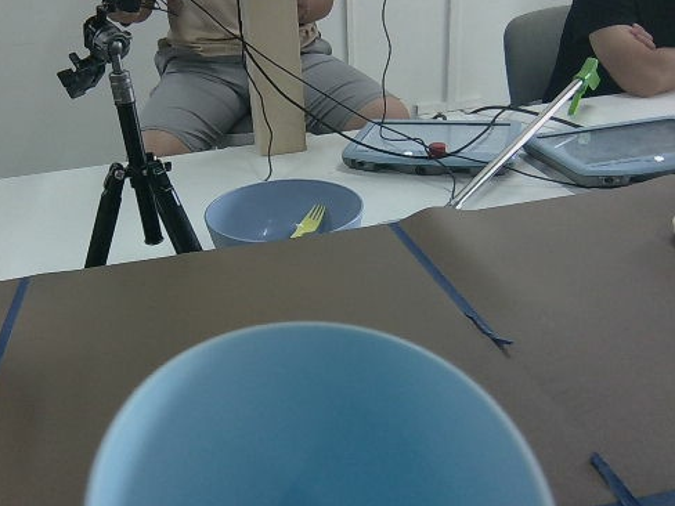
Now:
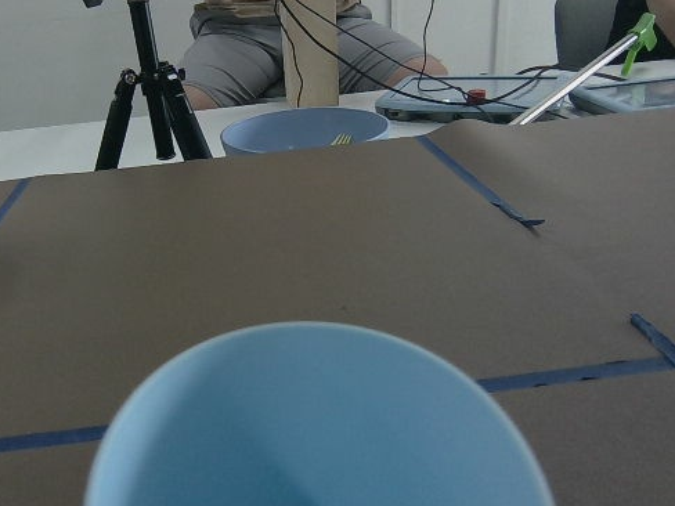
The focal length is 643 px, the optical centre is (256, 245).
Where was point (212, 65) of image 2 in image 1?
[179, 107]
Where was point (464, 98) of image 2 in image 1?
[425, 152]
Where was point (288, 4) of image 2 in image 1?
[255, 59]
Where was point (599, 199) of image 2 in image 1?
[558, 310]
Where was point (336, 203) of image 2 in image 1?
[325, 314]
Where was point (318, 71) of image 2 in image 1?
[286, 120]
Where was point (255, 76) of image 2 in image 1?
[222, 114]
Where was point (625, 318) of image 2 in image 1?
[586, 458]
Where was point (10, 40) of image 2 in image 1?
out of view
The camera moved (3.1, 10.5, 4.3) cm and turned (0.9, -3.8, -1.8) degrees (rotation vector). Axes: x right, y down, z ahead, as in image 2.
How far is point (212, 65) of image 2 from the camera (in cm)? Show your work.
In image 1: (179, 107)
Lens distortion: small
With the camera's turn undone = (179, 107) rotated by (-0.9, 3.8, 1.8) degrees = (226, 117)
Disparity in y = 117 − 65 = 52 px
Pixels from centre = 117 − 245 = -128 px
Depth = (focal length × move down − pixels from centre × move ahead) ÷ disparity = (643 × 10.5 − (-128) × 4.3) ÷ 52 = (6751.5 − (-550.4)) ÷ 52 = 7301.9 ÷ 52 = 140.4 cm
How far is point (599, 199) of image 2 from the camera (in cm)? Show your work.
In image 1: (558, 310)
Lens distortion: small
With the camera's turn undone = (558, 310) rotated by (-0.9, 3.8, 1.8) degrees = (610, 333)
Disparity in y = 333 − 199 = 134 px
Pixels from centre = 333 − 245 = 88 px
Depth = (focal length × move down − pixels from centre × move ahead) ÷ disparity = (643 × 10.5 − 88 × 4.3) ÷ 134 = (6751.5 − 378.4) ÷ 134 = 6373.1 ÷ 134 = 47.6 cm
